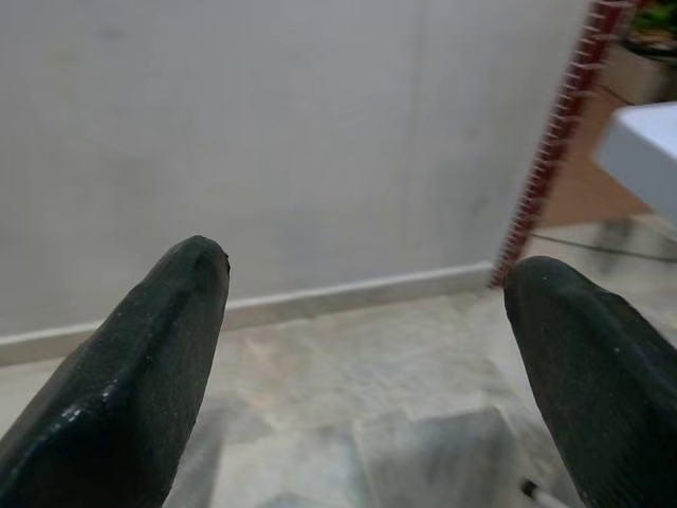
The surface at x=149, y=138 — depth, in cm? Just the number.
76.4
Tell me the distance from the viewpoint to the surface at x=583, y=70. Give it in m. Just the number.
0.768
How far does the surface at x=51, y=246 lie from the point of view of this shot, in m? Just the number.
0.822
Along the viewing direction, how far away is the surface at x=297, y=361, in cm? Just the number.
98.7
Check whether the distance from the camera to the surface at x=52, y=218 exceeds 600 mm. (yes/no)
yes
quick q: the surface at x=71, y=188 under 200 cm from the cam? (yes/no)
yes
